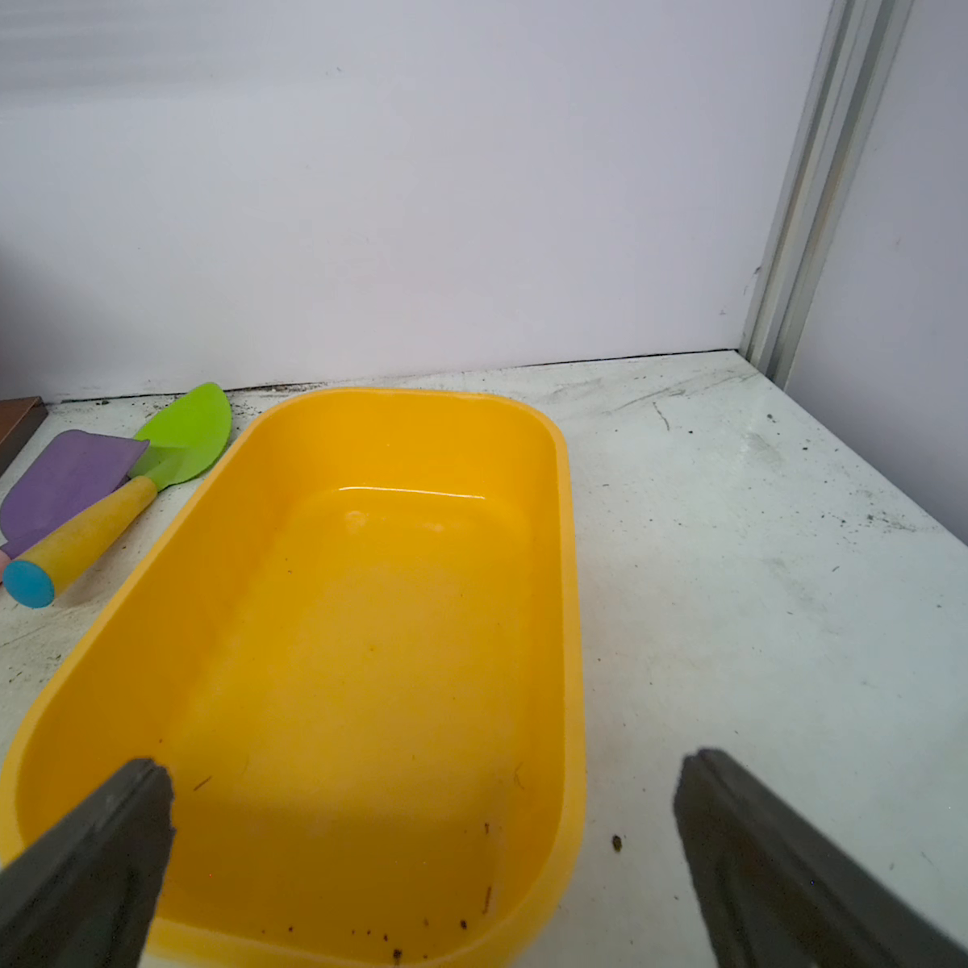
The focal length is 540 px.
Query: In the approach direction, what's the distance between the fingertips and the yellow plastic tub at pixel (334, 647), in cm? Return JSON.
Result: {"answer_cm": 13.5}
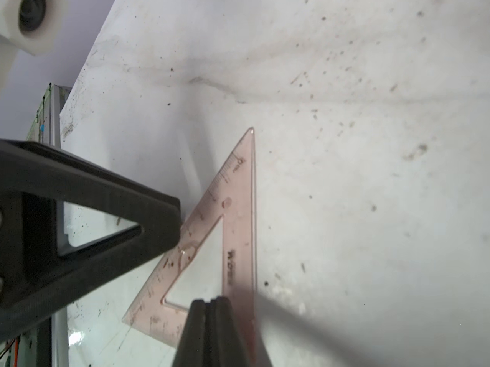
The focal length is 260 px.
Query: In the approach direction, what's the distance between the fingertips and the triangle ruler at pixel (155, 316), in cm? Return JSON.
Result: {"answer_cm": 2.1}
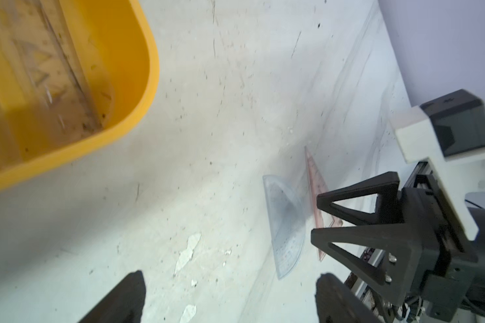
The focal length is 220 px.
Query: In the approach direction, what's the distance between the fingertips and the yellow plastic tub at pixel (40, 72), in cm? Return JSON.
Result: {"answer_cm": 9.6}
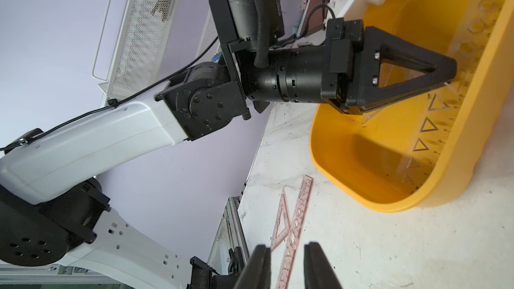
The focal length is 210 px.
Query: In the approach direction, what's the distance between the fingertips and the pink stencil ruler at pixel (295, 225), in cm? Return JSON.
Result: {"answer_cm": 19.8}
